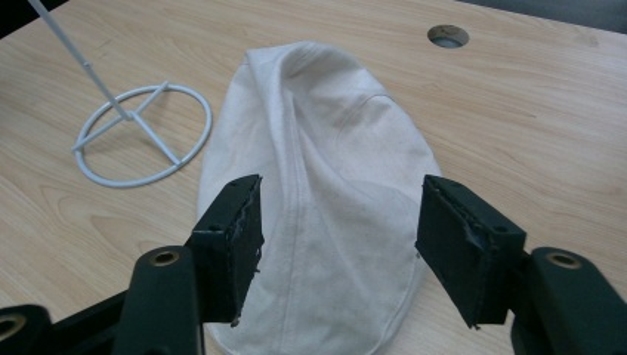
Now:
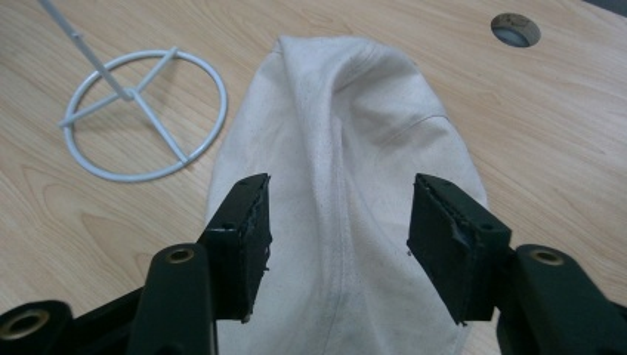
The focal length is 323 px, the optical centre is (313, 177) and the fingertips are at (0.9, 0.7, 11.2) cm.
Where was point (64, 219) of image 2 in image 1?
[76, 222]
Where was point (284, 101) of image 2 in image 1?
[255, 100]
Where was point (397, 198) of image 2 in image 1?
[359, 167]
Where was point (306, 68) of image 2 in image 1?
[265, 64]
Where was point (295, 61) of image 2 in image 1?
[257, 63]
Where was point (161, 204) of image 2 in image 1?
[160, 201]
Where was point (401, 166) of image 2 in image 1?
[359, 141]
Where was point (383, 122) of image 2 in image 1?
[337, 105]
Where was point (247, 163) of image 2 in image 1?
[229, 153]
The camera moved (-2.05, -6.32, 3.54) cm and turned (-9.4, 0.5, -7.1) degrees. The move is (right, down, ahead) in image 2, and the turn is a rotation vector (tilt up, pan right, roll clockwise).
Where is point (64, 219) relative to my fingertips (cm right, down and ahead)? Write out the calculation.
Match in image 1: (76, 222)
Lens distortion: small
Corrected for the turn = (76, 222) rotated by (9.4, -0.5, 7.1) degrees = (72, 139)
Parallax in y = 139 - 219 = -80 px
Pixels from centre = 139 - 177 = -38 px
Depth = (focal length × move down - pixels from centre × move ahead) / parallax = (323 × (-6.32) - (-38) × 3.54) / (-80) = (-2041.36 - (-134.52)) / (-80) = -1906.84 / (-80) = 23.8 cm
Right of the camera ≈ -18.6 cm
Down from the camera ≈ 3.2 cm
From the fingertips = (right, down, depth) - fingertips = (-18.6, 3.2, 23.8) - (0.9, 0.7, 11.2) = (-19.5, 2.5, 12.6) cm
Is that point where the fingertips would close? no
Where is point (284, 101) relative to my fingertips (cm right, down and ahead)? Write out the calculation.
Match in image 1: (255, 100)
Lens distortion: small
Corrected for the turn = (255, 100) rotated by (9.4, -0.5, 7.1) degrees = (263, 34)
Parallax in y = 34 - 101 = -67 px
Pixels from centre = 34 - 177 = -143 px
Depth = (focal length × move down - pixels from centre × move ahead) / parallax = (323 × (-6.32) - (-143) × 3.54) / (-67) = (-2041.36 - (-506.22)) / (-67) = -1535.14 / (-67) = 22.9 cm
Right of the camera = (x - centre x) × depth / focal length = (284 - 313) × 22.9 / 323 = -2.1 cm
Down from the camera = (y - centre y) × depth / focal length = (101 - 177) × 22.9 / 323 = -5.4 cm
From the fingertips = (right, down, depth) - fingertips = (-2.1, -5.4, 22.9) - (0.9, 0.7, 11.2) = (-3.0, -6.1, 11.7) cm
Is that point where the fingertips would close? no
